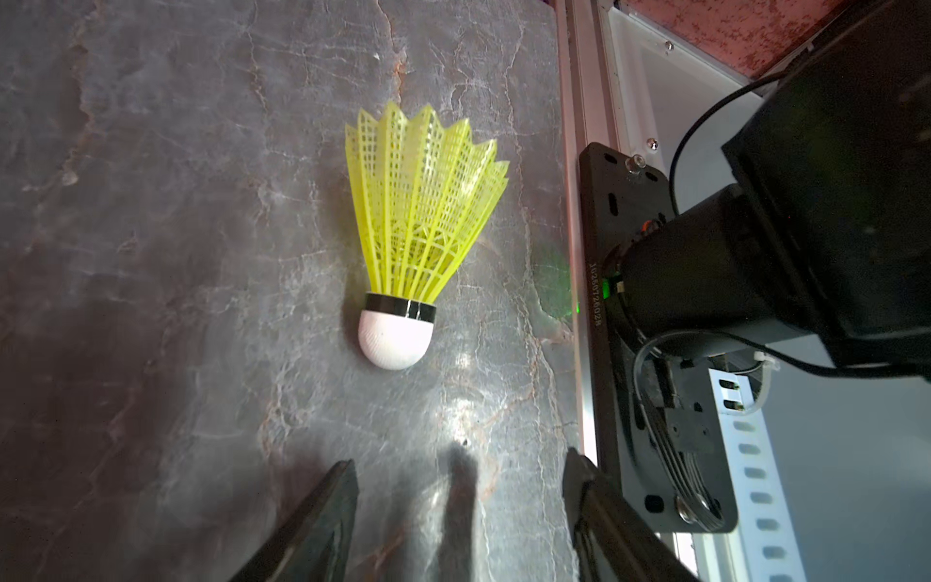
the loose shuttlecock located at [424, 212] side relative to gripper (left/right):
Left
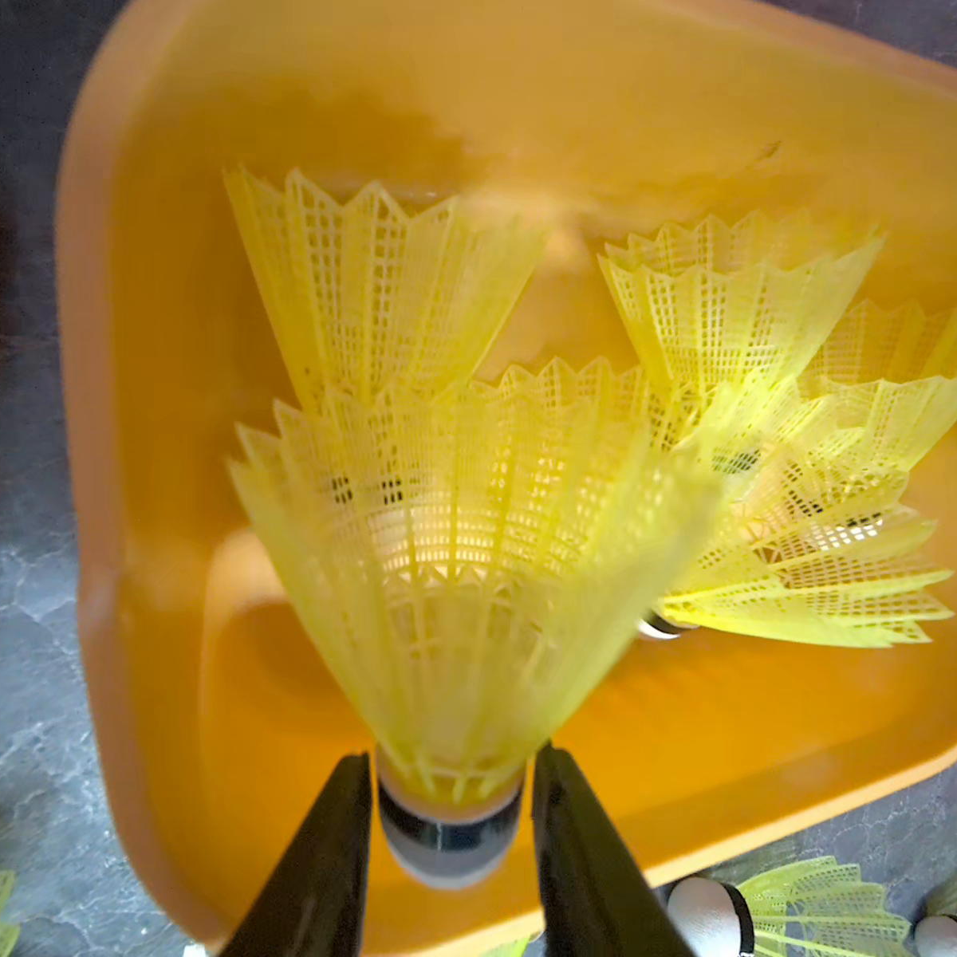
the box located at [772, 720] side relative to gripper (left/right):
Right
